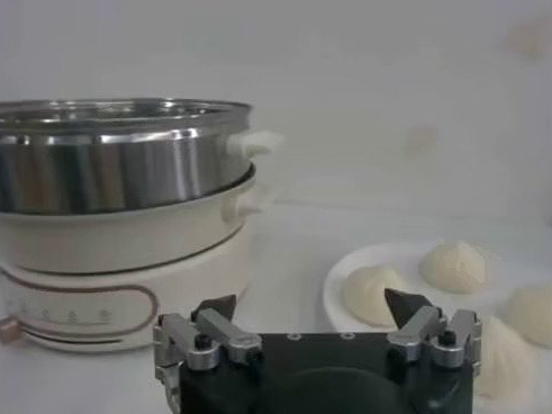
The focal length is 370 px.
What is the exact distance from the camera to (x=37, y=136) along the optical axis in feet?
0.929

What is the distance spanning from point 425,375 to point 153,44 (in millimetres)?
800

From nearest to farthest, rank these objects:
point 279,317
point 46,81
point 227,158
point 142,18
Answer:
point 227,158, point 279,317, point 142,18, point 46,81

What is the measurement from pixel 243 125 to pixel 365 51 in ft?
1.283

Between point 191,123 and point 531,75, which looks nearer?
point 191,123

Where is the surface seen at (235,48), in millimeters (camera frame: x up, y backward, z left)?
(303, -724, 77)

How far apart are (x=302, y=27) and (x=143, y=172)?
50.2cm

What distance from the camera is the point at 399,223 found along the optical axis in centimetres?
67.2

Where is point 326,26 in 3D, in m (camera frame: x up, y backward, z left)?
(0.325, -0.669, -0.092)

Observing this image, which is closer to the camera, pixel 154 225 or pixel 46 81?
pixel 154 225

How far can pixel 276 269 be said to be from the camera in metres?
0.520

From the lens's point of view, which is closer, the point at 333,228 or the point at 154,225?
the point at 154,225

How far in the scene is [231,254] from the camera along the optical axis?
402 mm

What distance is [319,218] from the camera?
27.41 inches

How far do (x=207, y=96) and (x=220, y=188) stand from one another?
1.515 ft

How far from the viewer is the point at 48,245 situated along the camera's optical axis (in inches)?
12.51

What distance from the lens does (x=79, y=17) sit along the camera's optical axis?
79.4cm

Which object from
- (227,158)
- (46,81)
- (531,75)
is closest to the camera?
(227,158)

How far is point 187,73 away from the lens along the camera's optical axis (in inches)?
30.06

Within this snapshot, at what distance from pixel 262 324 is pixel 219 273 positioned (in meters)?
0.075

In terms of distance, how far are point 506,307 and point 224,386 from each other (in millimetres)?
404

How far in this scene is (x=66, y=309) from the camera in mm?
337

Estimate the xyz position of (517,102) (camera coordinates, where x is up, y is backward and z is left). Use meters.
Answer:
(0.181, -0.626, -0.422)
